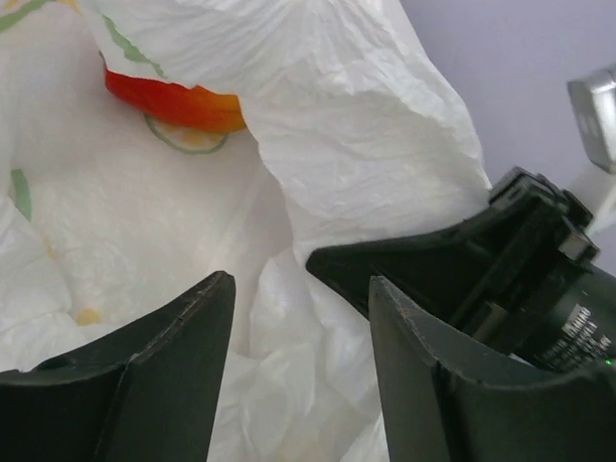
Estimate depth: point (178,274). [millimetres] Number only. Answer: 277
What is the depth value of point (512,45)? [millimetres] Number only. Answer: 501
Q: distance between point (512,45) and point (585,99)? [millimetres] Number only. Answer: 390
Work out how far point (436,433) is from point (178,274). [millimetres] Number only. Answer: 237
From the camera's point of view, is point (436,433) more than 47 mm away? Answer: Yep.
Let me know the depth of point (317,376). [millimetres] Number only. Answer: 231
